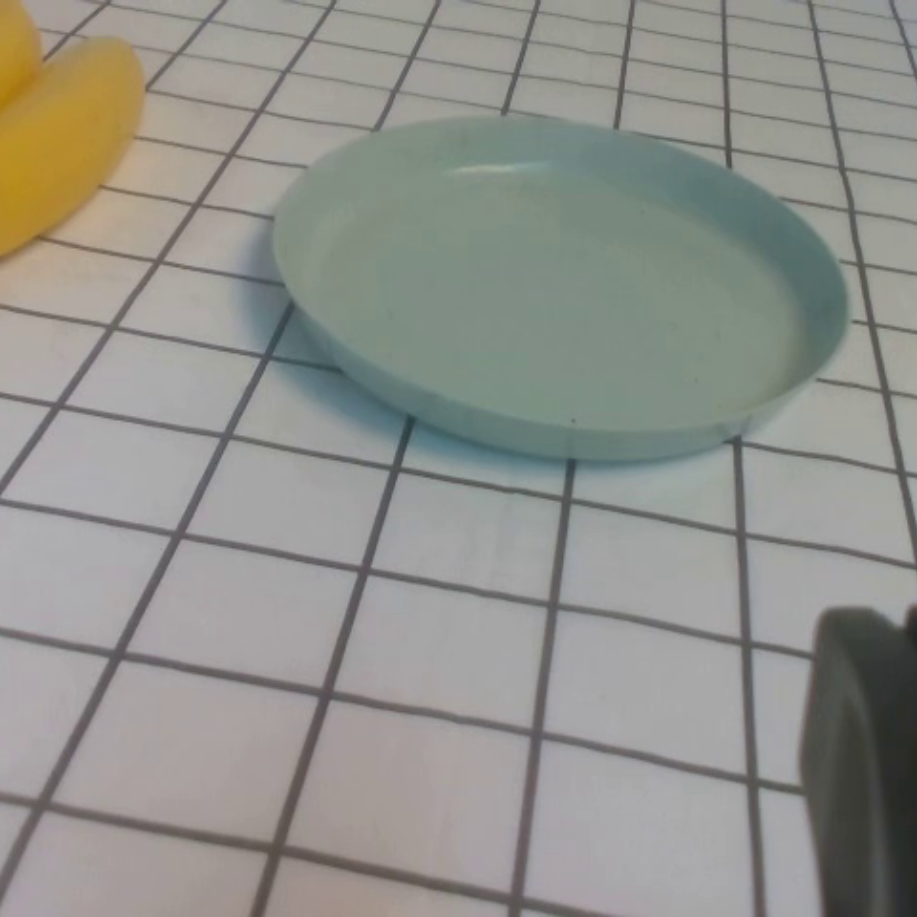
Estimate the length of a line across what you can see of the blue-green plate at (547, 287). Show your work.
Physical size ≈ 18.7 cm
Opposite edges: (274, 242), (843, 337)
Apparent size = √((843 − 274)² + (337 − 242)²) = 577 px
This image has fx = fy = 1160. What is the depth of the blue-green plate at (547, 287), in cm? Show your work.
Depth = focal length × physical size ÷ apparent size = 1160 × 18.7 ÷ 577 = 37.6 cm
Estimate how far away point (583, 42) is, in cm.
58.0
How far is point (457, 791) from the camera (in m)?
0.26
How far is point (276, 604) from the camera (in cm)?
29.5
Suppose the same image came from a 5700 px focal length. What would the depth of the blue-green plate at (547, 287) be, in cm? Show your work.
Depth = focal length × physical size ÷ apparent size = 5700 × 18.7 ÷ 577 = 184.7 cm
